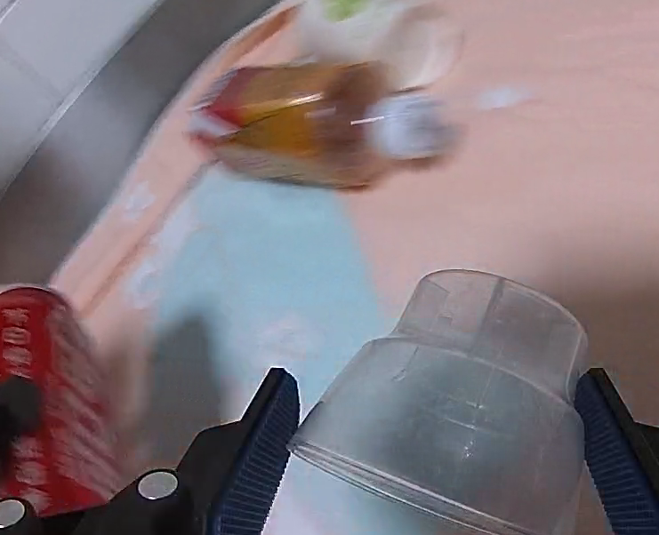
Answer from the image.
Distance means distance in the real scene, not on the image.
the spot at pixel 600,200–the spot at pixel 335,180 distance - 5.4 in.
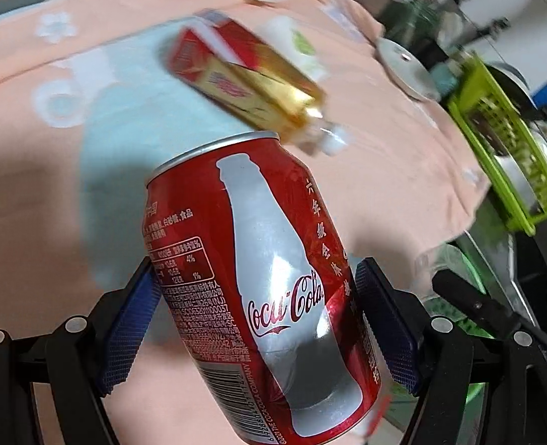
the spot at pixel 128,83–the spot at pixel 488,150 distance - 26.6 in.
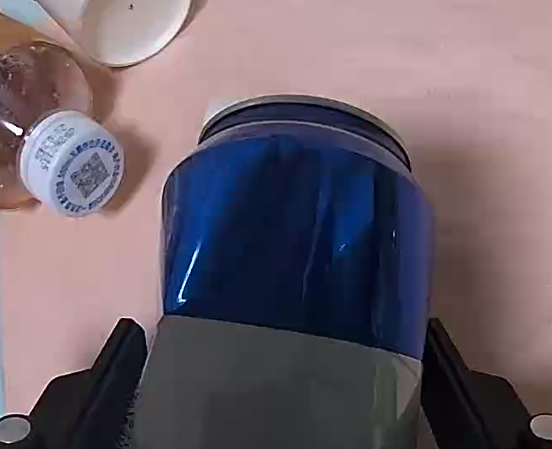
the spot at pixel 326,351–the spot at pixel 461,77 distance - 5.2 in.
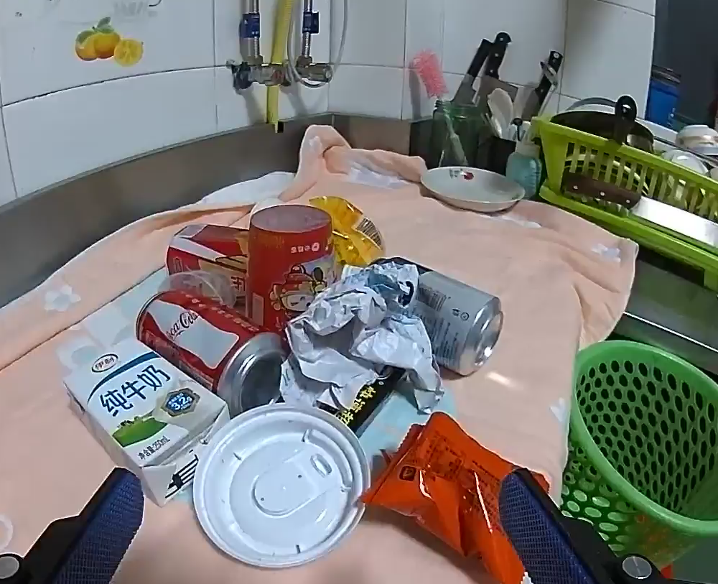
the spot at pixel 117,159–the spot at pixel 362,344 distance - 16.1 in.
